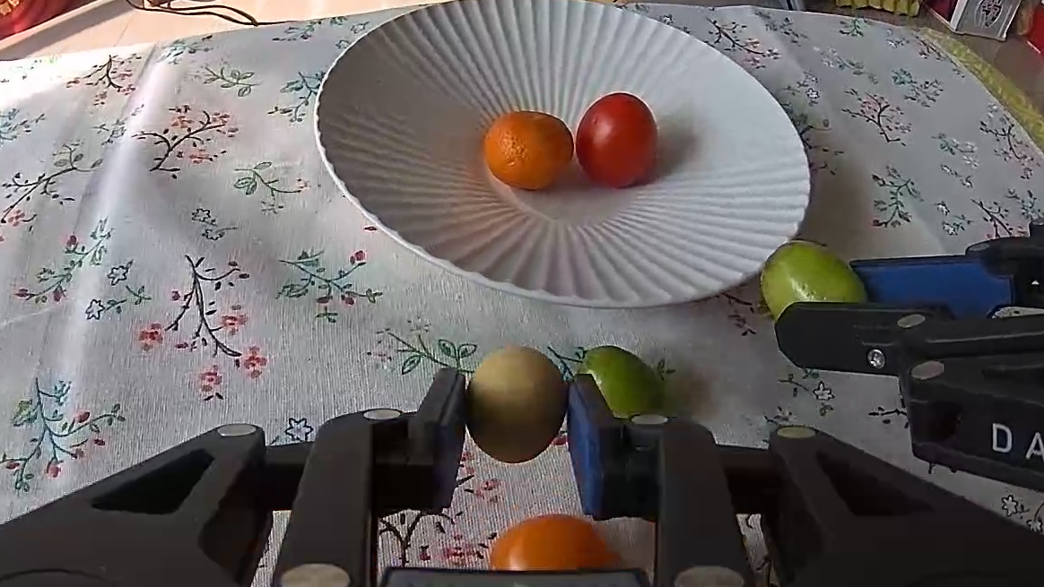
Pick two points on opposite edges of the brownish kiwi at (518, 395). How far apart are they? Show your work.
Real size ≈ 2.5 cm
Edges: (518, 346), (518, 462)
Size in pixels = 462 − 346 = 116 px
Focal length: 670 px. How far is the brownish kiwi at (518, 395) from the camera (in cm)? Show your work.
Depth = focal length × real size ÷ size in pixels = 670 × 2.5 ÷ 116 = 14.4 cm
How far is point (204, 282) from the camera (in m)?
0.237
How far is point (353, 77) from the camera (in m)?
0.281
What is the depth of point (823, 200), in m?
0.307
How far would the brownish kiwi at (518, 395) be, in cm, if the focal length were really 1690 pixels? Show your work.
Depth = focal length × real size ÷ size in pixels = 1690 × 2.5 ÷ 116 = 36.4 cm
